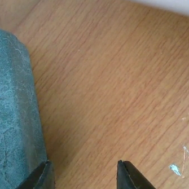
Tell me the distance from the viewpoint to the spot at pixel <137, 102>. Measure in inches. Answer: 5.1
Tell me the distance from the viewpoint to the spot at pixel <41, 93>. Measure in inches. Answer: 5.5
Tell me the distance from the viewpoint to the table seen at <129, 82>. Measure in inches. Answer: 5.2
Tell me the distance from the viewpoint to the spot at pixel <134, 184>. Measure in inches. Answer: 2.8
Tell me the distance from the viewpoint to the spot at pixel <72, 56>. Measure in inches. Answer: 5.3
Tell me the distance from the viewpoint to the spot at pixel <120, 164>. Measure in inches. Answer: 3.5
